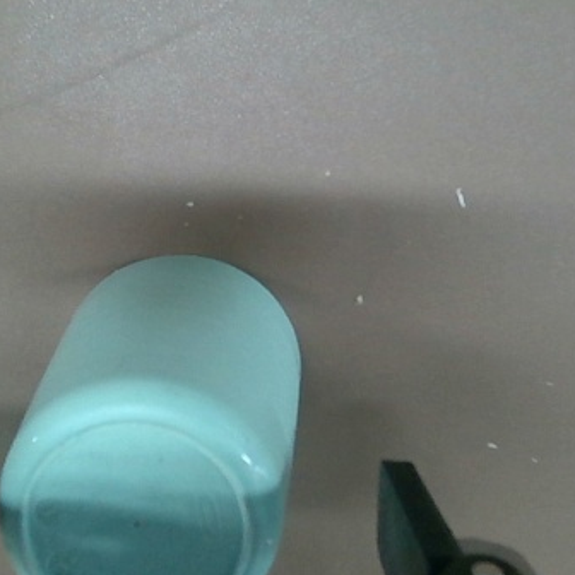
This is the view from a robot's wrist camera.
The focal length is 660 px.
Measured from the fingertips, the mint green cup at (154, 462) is 4 cm away.
